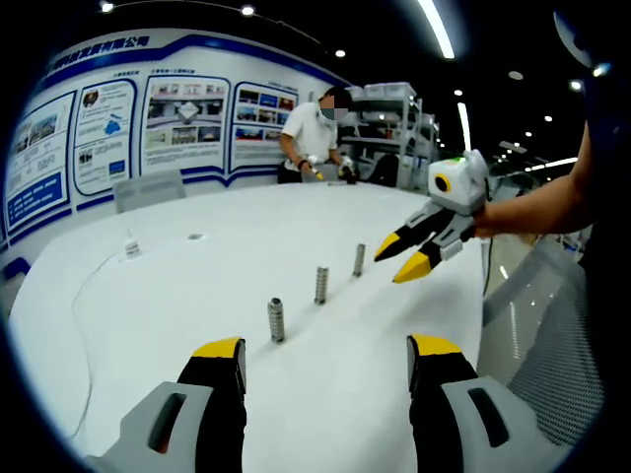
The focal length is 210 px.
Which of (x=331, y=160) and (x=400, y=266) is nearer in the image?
(x=400, y=266)

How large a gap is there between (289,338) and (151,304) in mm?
217

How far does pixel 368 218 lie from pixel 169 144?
201.4 centimetres

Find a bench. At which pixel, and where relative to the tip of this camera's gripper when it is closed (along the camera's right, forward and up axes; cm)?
(227, 236), offset (-23.3, 35.6, 7.0)

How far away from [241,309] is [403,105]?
7.998 ft

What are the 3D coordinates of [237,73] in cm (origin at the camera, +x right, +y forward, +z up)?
(-95.8, 164.4, 190.9)

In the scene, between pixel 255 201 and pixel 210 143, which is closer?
pixel 255 201

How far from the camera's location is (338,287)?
0.33 meters

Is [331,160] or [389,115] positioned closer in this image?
[331,160]

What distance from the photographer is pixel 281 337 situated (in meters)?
0.22

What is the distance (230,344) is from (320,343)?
15.2cm

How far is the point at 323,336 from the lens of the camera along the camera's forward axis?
9.08 inches

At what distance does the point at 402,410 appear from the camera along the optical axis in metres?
0.14

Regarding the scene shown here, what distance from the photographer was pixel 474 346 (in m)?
0.20

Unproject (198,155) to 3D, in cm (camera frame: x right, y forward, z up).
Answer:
(-129.0, 178.1, 91.0)

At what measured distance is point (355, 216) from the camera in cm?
73.3

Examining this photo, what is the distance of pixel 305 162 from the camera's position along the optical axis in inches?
54.00

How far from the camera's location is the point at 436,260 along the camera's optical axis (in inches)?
8.98
